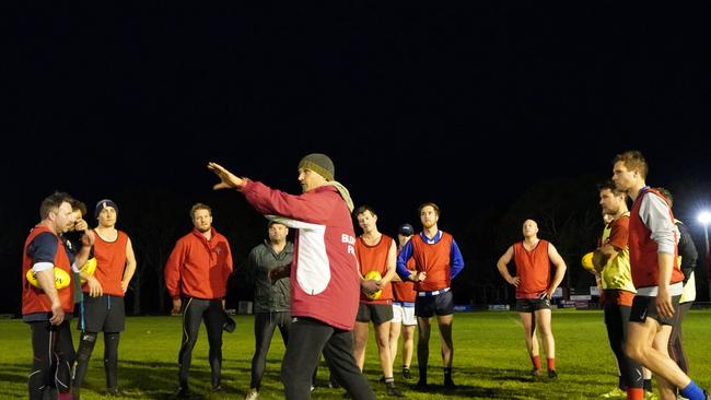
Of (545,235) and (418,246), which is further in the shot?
(545,235)

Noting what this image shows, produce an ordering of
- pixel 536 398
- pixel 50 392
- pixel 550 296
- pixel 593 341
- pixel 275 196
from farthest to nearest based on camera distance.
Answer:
pixel 593 341 → pixel 550 296 → pixel 536 398 → pixel 50 392 → pixel 275 196

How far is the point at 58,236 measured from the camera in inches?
289

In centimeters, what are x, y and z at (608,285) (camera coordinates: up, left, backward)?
(-97, -285, -853)

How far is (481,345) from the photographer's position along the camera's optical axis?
59.8ft

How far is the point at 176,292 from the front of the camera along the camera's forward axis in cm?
1016

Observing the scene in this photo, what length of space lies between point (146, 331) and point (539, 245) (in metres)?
19.0

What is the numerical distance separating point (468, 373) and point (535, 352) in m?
1.23

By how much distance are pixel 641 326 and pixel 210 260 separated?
18.7ft

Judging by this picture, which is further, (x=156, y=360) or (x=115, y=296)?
(x=156, y=360)

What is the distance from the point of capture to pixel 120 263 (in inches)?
389

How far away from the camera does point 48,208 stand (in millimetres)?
7008

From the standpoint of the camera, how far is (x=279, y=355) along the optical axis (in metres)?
15.9

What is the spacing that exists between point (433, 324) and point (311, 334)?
2291cm

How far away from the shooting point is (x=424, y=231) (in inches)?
426

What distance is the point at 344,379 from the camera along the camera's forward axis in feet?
19.1

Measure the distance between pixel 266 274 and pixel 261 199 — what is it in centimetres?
479

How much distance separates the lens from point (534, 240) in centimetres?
1192

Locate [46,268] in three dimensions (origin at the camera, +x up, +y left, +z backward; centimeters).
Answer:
(-60, 270, -662)

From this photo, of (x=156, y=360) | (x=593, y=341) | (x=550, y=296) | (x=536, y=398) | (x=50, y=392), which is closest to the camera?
(x=50, y=392)

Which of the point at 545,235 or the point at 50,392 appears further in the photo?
the point at 545,235

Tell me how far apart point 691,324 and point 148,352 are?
2025 centimetres

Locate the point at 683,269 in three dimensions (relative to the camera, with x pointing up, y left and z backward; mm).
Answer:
(-673, -3175, -7340)
